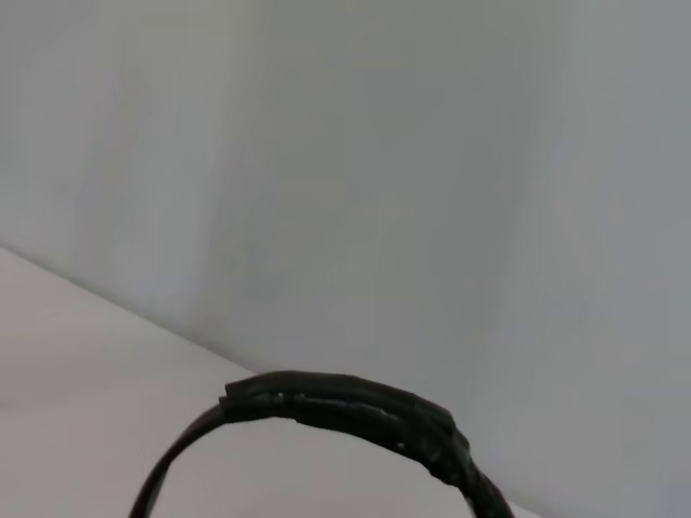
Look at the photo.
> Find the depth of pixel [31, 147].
73.9 centimeters
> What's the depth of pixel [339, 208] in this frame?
52.7 centimeters
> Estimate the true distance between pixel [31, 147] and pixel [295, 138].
36.8 centimeters
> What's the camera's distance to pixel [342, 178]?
52.3 centimeters
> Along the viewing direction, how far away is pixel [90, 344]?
56.2 centimeters
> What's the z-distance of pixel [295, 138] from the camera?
54.4 centimeters
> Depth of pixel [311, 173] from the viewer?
53.9 centimeters
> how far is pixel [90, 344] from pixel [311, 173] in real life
23.9 centimeters
